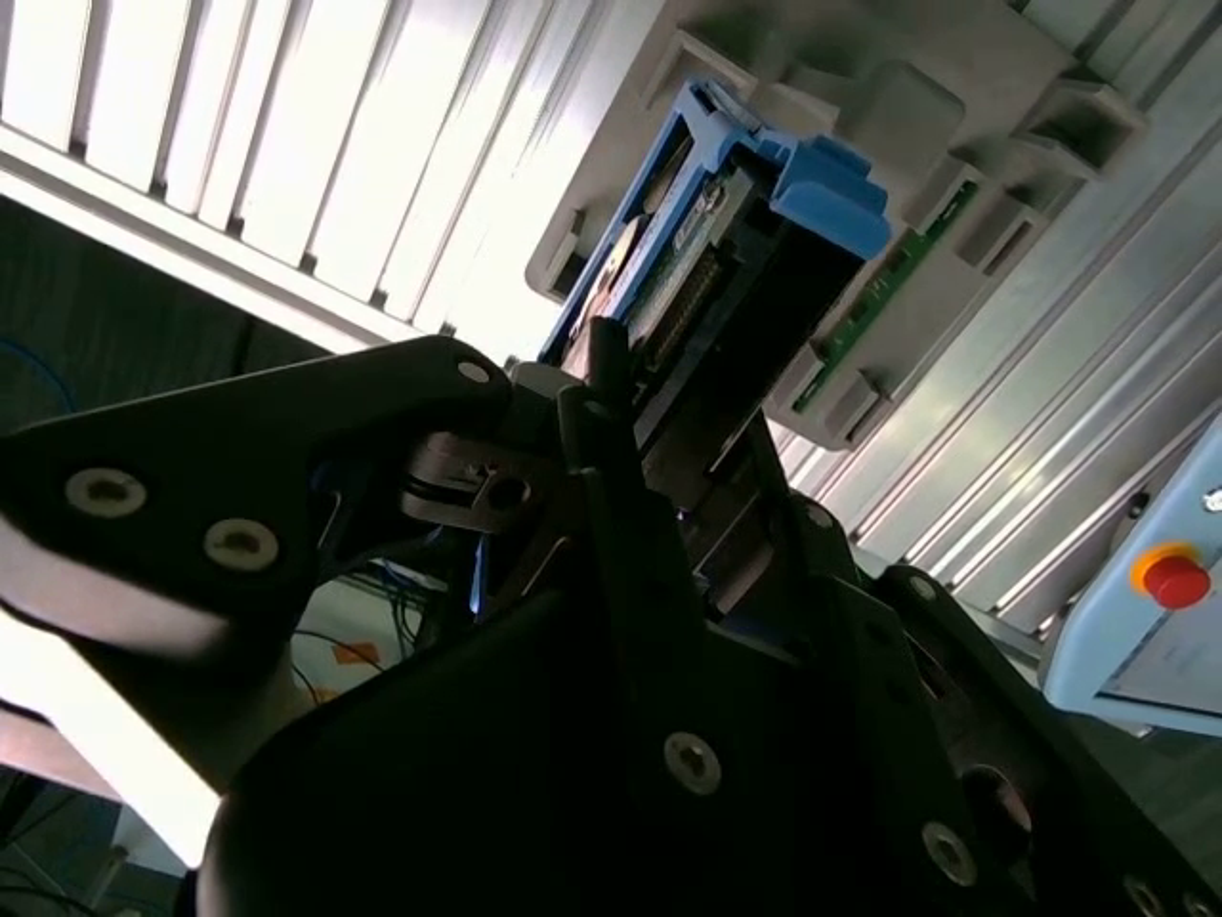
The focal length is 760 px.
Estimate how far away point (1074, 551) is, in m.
0.473
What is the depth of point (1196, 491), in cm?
40.2
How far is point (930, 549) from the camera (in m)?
0.476
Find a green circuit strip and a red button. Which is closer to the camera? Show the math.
Green circuit strip: at (913, 247), depth ≈ 35.8 cm
Red button: at (1177, 581), depth ≈ 41.2 cm
Compare the depths: 35.8 < 41.2
Closer: green circuit strip
